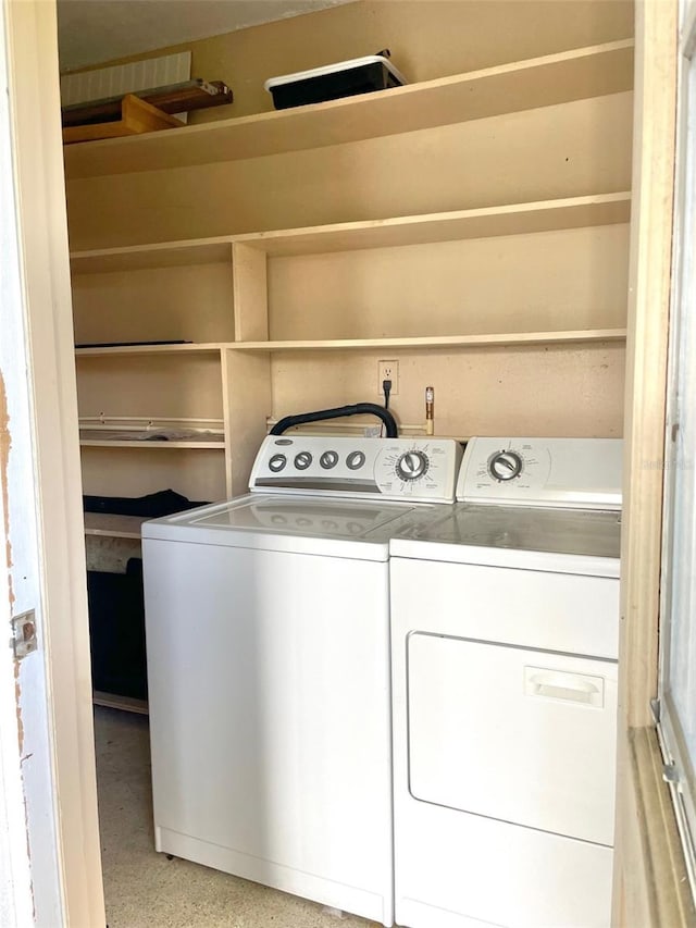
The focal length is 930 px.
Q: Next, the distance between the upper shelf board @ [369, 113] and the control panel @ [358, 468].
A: 1.10m
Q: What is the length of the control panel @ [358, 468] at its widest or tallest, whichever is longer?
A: 0.65m
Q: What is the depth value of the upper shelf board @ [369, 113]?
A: 2.87m
